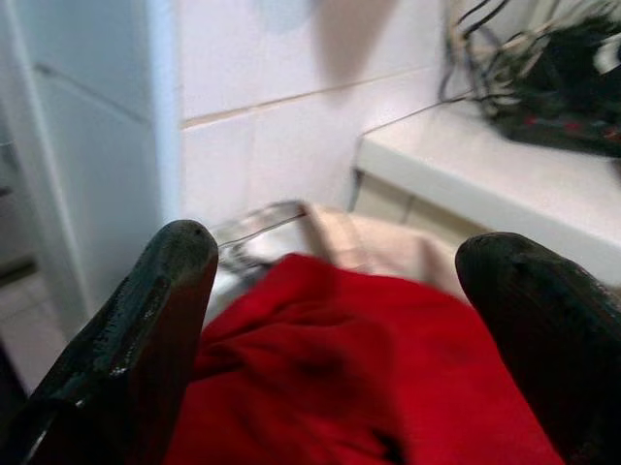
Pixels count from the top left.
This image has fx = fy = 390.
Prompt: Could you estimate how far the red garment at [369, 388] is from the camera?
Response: 12.8 cm.

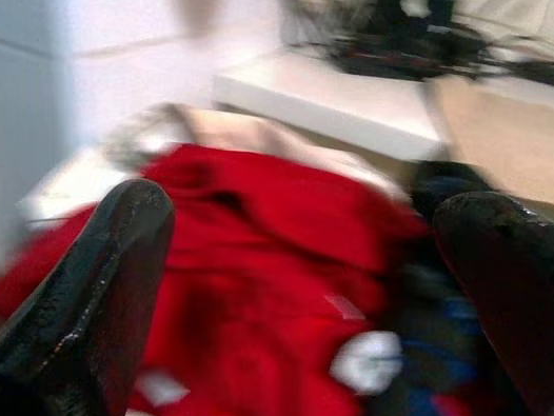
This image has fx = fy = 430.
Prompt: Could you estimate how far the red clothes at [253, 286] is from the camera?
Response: 23.7 cm.

